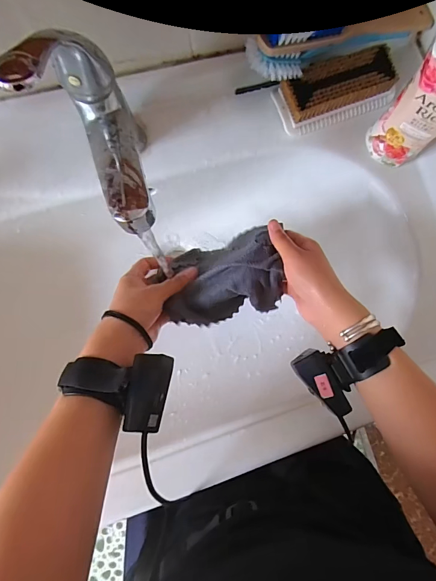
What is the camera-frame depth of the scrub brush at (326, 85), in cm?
45.7
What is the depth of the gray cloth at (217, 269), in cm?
42.1
